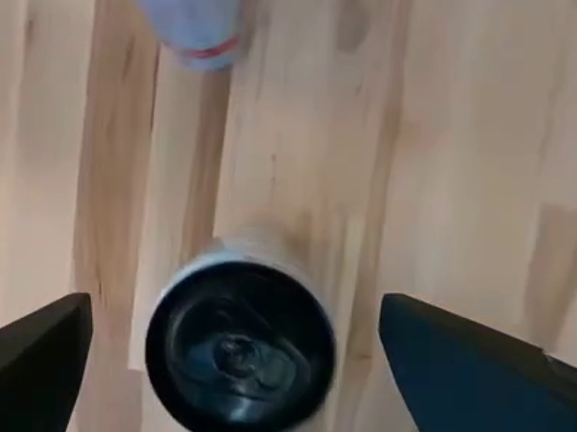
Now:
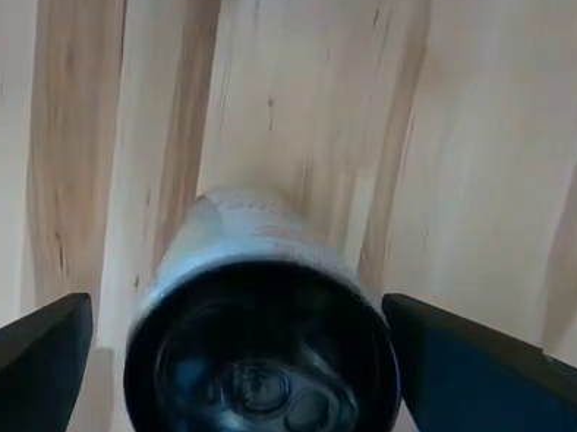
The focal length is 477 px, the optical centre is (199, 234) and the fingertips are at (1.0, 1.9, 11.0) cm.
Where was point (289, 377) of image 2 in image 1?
[263, 350]
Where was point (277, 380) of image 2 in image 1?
[254, 352]
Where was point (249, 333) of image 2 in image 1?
[235, 319]
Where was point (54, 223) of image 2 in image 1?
[95, 264]
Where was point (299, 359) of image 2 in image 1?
[270, 337]
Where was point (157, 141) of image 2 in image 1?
[180, 193]
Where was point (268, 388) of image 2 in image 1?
[248, 359]
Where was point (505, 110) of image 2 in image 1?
[474, 163]
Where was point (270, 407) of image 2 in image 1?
[248, 372]
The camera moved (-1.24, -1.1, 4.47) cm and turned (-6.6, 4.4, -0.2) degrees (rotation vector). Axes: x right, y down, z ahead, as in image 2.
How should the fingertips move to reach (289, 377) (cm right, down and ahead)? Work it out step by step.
Same point in image 1: (263, 350)
Lens distortion: small
With the camera's turn undone = (263, 350) rotated by (6.6, -4.4, 0.2) degrees = (225, 293)
Shift in y = 293 - 377 = -84 px
Pixels from centre = 293 - 234 = 59 px
Depth = (focal length * move down - pixels from centre * move ahead) / shift = (477 * (-1.1) - 59 * 4.47) / (-84) = (-524.7 - 263.73) / (-84) = -788.43 / (-84) = 9.4 cm
Right of the camera = (x - centre x) * depth / focal length = (289 - 199) * 9.4 / 477 = 1.8 cm
Down from the camera = (y - centre y) * depth / focal length = (377 - 234) * 9.4 / 477 = 2.8 cm
Offset = (right, down, depth) - fingertips = (1.8, 2.8, 9.4) - (1.0, 1.9, 11.0) = (0.8, 0.9, -1.6) cm
Would the fingertips close on that exact spot? yes
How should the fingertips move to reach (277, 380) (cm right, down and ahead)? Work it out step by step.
Same point in image 1: (254, 352)
Lens distortion: small
With the camera's turn undone = (254, 352) rotated by (6.6, -4.4, 0.2) degrees = (216, 295)
Shift in y = 295 - 380 = -85 px
Pixels from centre = 295 - 234 = 61 px
Depth = (focal length * move down - pixels from centre * move ahead) / shift = (477 * (-1.1) - 61 * 4.47) / (-85) = (-524.7 - 272.67) / (-85) = -797.37 / (-85) = 9.4 cm
Right of the camera = (x - centre x) * depth / focal length = (277 - 199) * 9.4 / 477 = 1.5 cm
Down from the camera = (y - centre y) * depth / focal length = (380 - 234) * 9.4 / 477 = 2.9 cm
Offset = (right, down, depth) - fingertips = (1.5, 2.9, 9.4) - (1.0, 1.9, 11.0) = (0.5, 1.0, -1.6) cm
Would the fingertips close on that exact spot? yes
